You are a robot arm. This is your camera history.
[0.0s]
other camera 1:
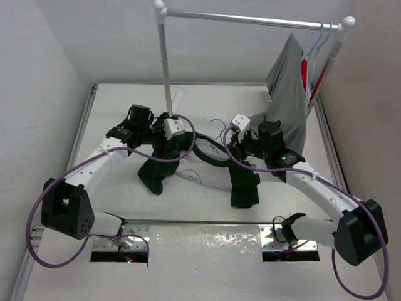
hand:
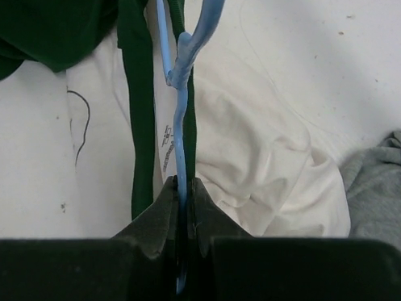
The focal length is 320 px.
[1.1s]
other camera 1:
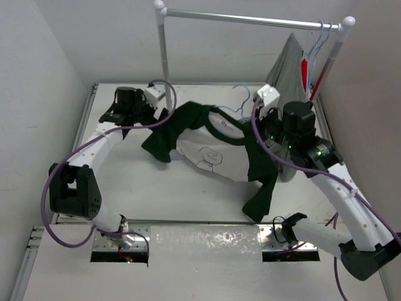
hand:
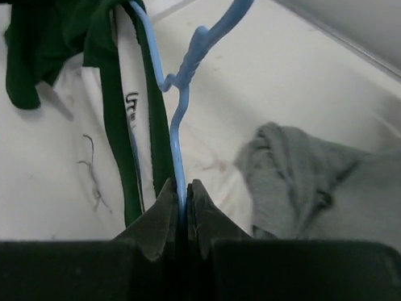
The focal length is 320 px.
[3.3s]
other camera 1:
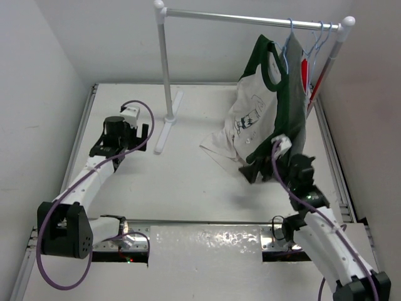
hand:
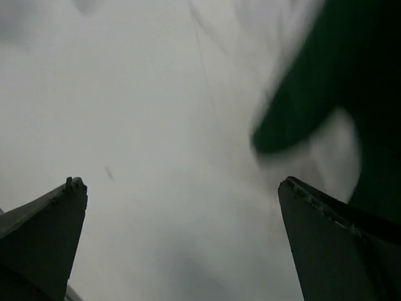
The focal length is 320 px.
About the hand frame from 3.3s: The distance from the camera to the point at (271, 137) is 11.5 inches.
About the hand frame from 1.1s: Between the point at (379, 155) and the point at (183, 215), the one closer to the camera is the point at (183, 215).
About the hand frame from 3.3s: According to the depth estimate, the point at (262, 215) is 11.0 inches from the camera.
